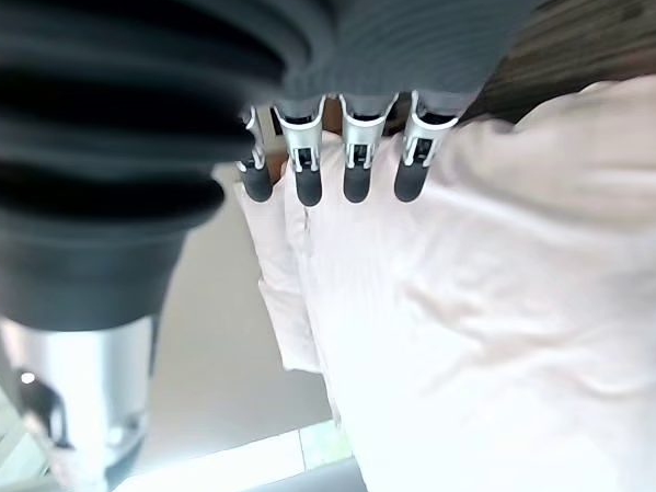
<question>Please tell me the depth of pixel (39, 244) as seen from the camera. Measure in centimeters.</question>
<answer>6.2cm.</answer>
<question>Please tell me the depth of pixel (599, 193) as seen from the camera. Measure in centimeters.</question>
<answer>20.3cm.</answer>
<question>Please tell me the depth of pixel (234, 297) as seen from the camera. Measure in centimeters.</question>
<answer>163.6cm.</answer>
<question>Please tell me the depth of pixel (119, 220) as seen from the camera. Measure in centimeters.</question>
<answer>6.4cm.</answer>
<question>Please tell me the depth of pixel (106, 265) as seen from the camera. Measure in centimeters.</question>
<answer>6.9cm.</answer>
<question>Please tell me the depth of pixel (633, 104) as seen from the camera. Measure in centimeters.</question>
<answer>21.1cm.</answer>
